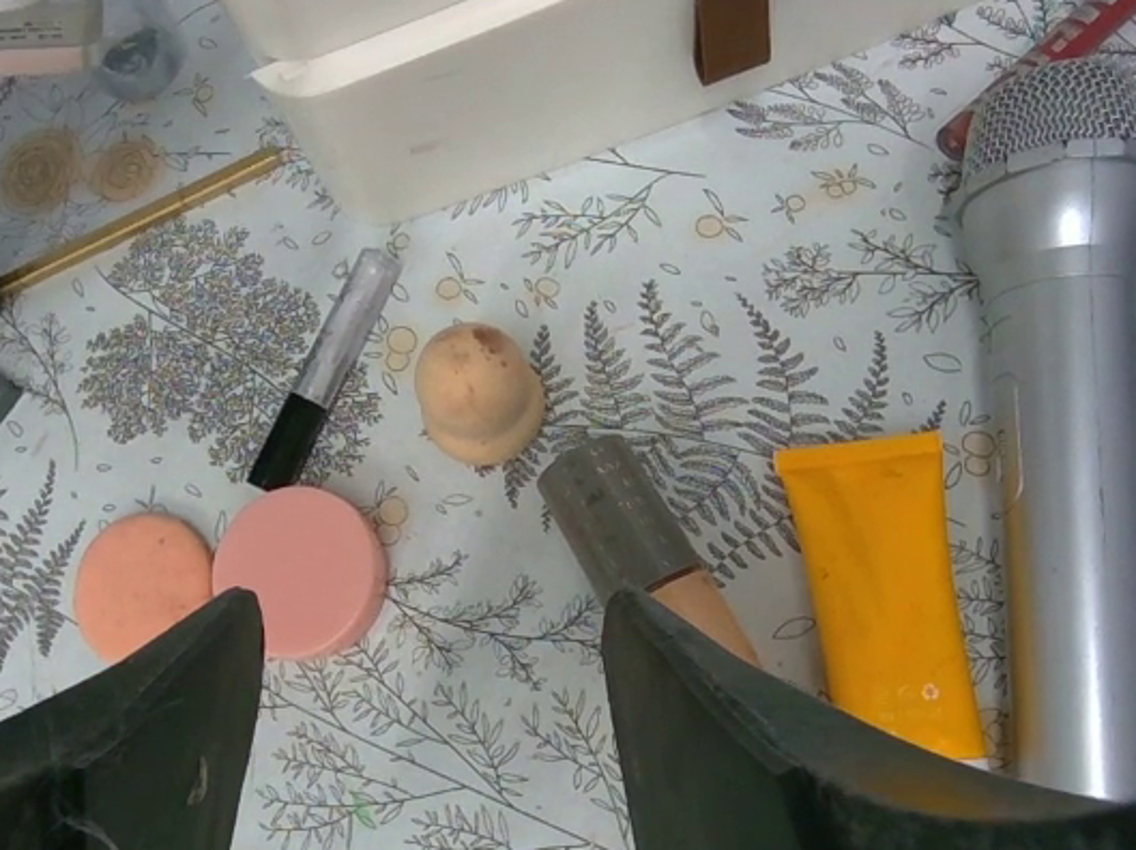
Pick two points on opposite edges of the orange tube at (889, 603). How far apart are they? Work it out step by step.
Actual size ≈ 3.5 cm
Edge pixels: (818, 614), (954, 594)
Size in the image = √((954 − 818)² + (614 − 594)²) = 137 px
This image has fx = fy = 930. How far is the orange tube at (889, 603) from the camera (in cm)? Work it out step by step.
Depth = focal length × actual size / size in the image = 930 × 3.5 / 137 = 23.8 cm
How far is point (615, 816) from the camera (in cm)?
27.0
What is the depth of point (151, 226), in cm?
35.4
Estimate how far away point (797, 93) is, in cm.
30.7
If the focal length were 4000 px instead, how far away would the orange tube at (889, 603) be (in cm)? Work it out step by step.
Depth = focal length × actual size / size in the image = 4000 × 3.5 / 137 = 102.2 cm
